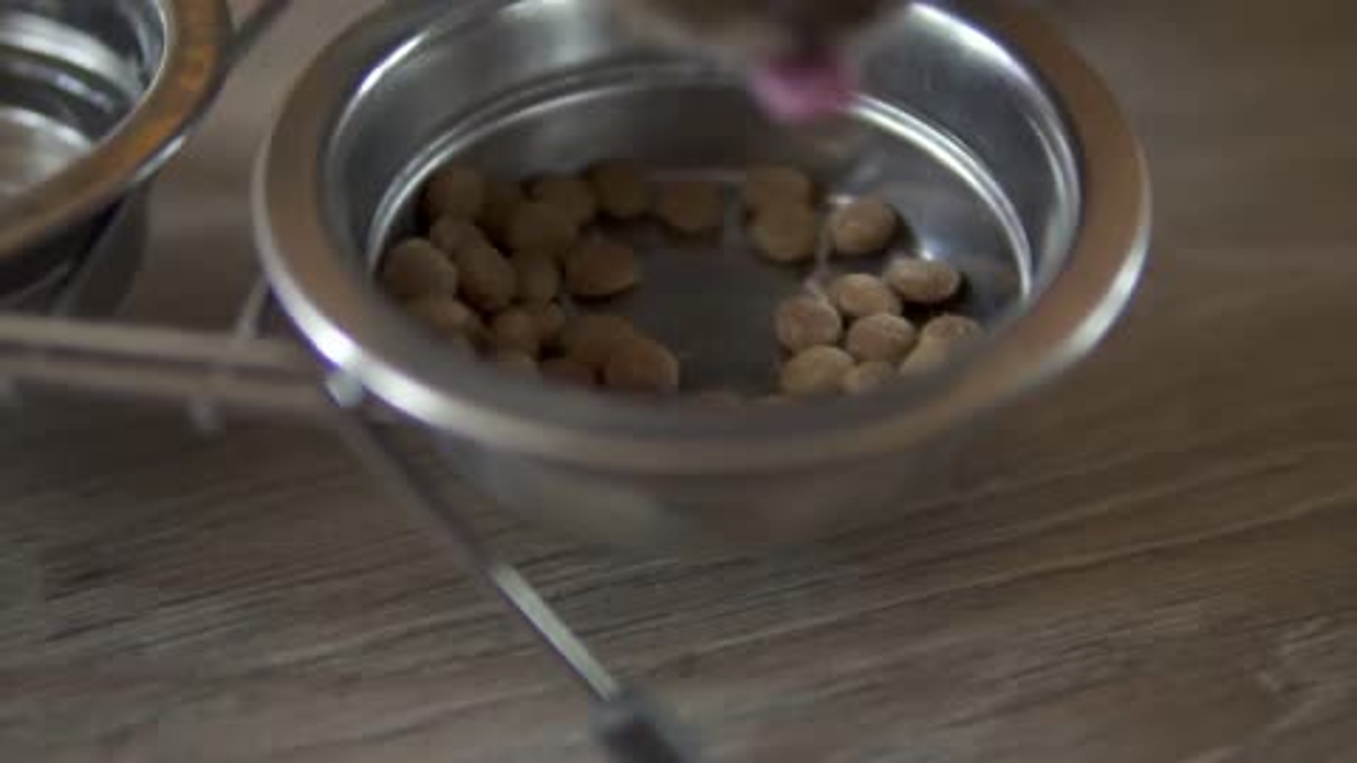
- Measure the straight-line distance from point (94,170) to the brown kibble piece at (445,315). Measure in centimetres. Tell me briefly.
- Best guess: 5.6cm.
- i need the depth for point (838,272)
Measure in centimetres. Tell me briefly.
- 45.4cm or so.
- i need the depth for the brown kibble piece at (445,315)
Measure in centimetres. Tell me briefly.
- 41.7cm, roughly.
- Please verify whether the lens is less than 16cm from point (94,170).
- No.
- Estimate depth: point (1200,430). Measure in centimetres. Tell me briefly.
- About 44.4cm from the camera.
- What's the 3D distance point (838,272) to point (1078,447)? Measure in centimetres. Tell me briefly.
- Best guess: 4.9cm.
